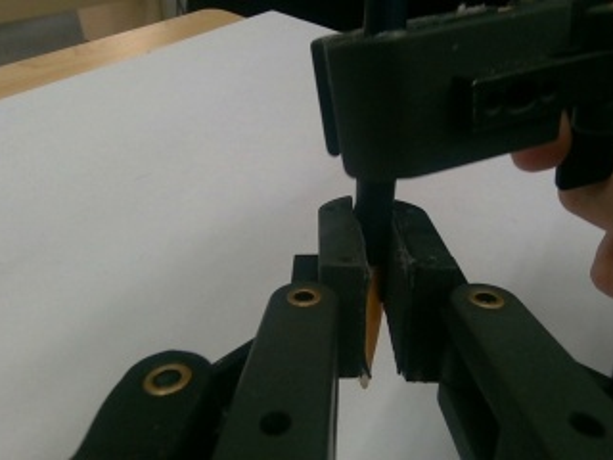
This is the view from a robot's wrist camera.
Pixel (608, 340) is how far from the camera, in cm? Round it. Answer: Its depth is about 21 cm.
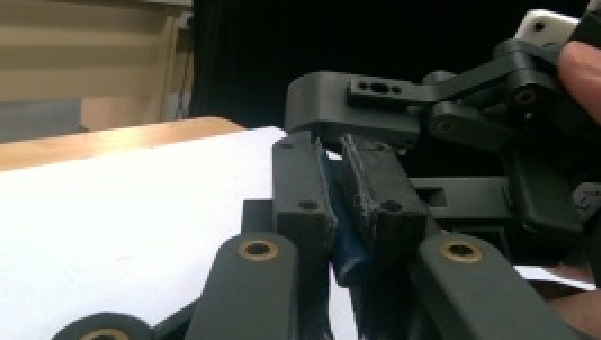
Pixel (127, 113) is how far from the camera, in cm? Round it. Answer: Its depth is about 200 cm.
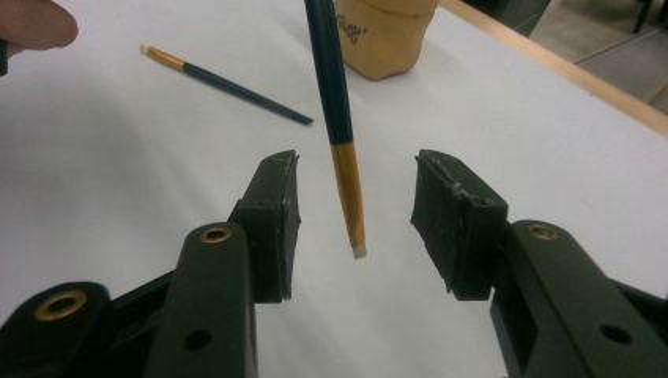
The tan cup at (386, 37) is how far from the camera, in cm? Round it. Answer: Its depth is about 26 cm.
